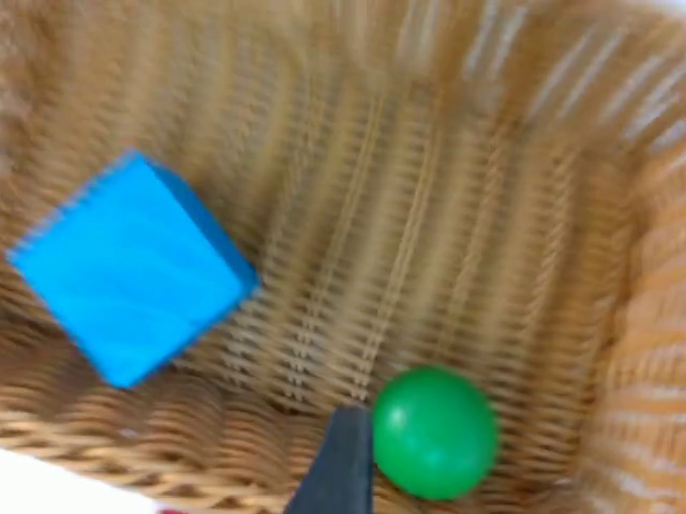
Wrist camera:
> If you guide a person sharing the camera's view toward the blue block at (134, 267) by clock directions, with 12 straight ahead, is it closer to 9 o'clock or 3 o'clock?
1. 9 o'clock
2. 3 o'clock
1.
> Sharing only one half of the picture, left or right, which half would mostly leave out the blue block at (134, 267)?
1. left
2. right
2.
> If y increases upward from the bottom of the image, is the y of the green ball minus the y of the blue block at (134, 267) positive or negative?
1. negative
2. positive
1.
